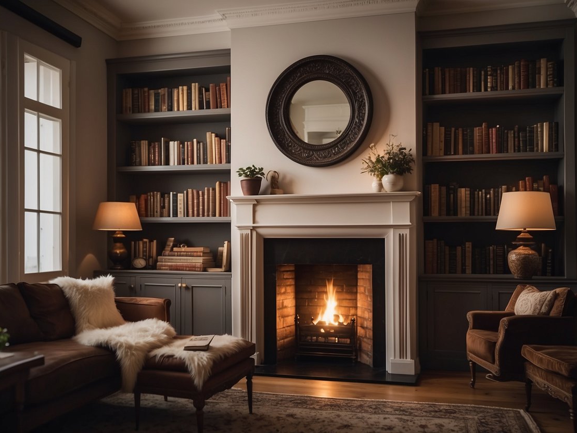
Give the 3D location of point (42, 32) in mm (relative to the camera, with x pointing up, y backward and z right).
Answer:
(1470, -4289, -1967)

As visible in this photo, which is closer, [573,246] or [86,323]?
[86,323]

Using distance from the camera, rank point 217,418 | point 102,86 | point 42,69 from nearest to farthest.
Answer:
point 217,418 < point 42,69 < point 102,86

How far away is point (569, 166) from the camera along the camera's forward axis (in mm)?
4418

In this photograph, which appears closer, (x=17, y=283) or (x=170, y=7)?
(x=17, y=283)

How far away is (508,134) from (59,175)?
384 centimetres

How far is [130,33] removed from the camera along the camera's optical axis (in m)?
5.29

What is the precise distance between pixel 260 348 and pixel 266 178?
4.85ft

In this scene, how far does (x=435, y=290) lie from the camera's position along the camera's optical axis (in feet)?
14.9

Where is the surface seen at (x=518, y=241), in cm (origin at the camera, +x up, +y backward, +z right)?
(-20, -428, 184)

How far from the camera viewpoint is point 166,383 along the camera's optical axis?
9.77 feet

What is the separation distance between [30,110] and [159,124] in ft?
4.88

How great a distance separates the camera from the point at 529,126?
4.74 m

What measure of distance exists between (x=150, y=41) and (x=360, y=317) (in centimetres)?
335

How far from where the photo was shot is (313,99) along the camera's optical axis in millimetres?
4684

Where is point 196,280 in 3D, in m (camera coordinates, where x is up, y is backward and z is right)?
(-0.58, -4.86, -0.83)

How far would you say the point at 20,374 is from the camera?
233 cm

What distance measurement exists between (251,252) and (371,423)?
1.88m

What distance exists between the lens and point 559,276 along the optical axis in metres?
4.54

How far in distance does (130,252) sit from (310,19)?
2790mm

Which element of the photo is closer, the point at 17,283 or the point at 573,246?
the point at 17,283

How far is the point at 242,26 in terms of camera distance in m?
4.81

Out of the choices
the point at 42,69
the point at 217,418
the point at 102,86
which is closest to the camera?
the point at 217,418
